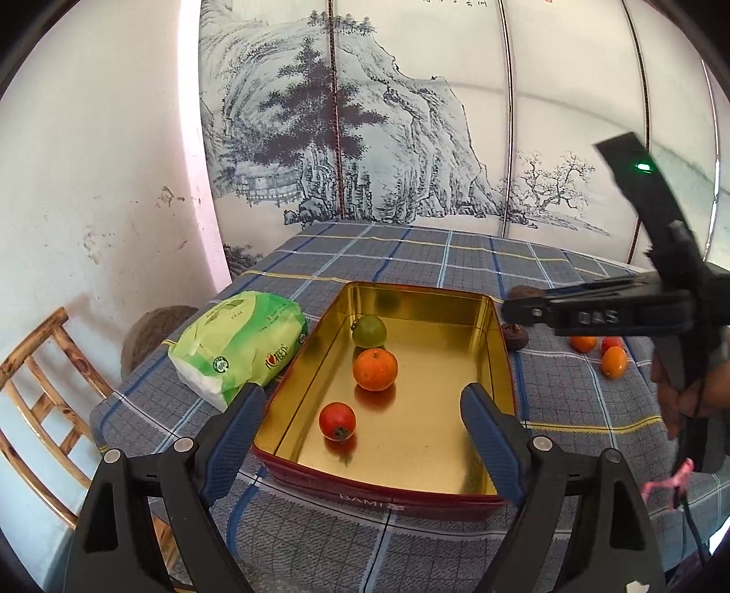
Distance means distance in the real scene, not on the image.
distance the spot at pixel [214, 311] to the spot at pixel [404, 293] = 22 centimetres
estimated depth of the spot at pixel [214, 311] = 26 centimetres
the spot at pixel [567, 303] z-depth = 12 centimetres
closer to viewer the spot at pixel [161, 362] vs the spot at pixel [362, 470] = the spot at pixel [362, 470]
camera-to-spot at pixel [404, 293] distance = 33 centimetres
